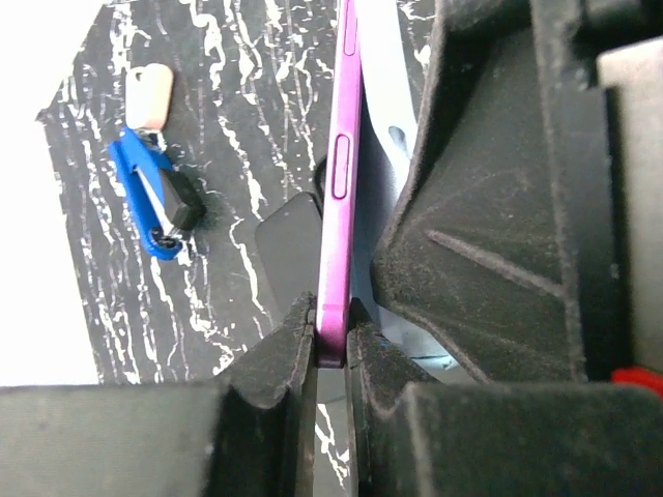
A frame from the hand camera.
Operator: Work out how far the surface at (166,110) is from the camera's viewpoint.
Robot: Approx. 45.6cm.
Operator: Figure out whether the purple phone at (340,176) or the surface at (597,317) is nearer the camera.
Robot: The surface at (597,317).
Operator: I want to know how far the surface at (336,478) is from the camera.
Robot: Approx. 32.5cm.
Operator: From this vantage point, how far off is the surface at (529,89)?
Robot: Approx. 6.3cm.
